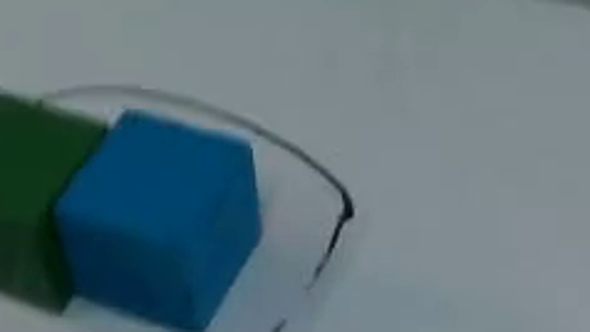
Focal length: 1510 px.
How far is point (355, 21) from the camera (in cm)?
63.3
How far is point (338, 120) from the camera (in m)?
0.587
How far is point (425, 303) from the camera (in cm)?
51.4
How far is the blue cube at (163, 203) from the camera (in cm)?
50.6
